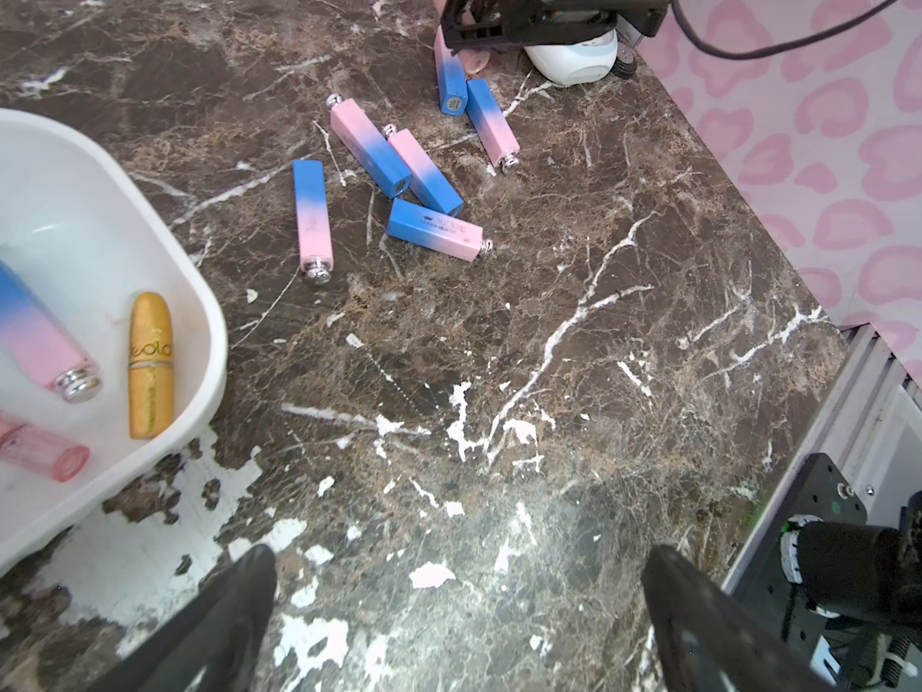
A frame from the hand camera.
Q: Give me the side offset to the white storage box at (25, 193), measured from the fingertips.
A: Looks like 22.0 cm to the left.
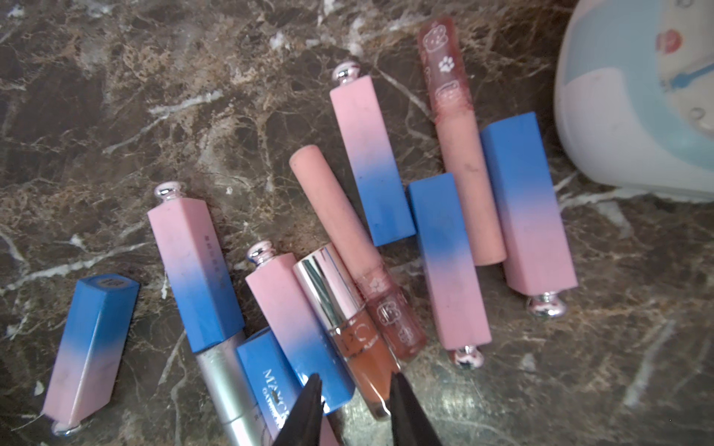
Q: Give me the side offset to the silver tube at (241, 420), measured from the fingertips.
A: Looks like 5.3 cm to the left.
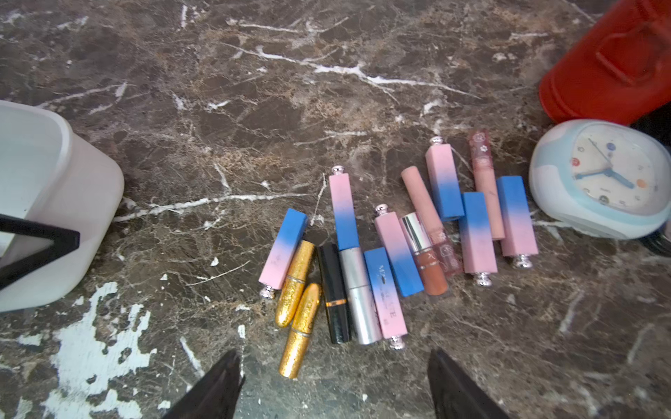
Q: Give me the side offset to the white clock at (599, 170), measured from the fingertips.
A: Looks like 23.3 cm to the right.
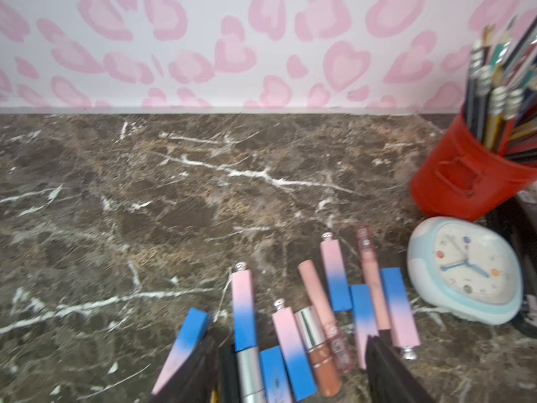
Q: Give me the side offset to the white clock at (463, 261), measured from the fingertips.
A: Looks like 18.2 cm to the right.
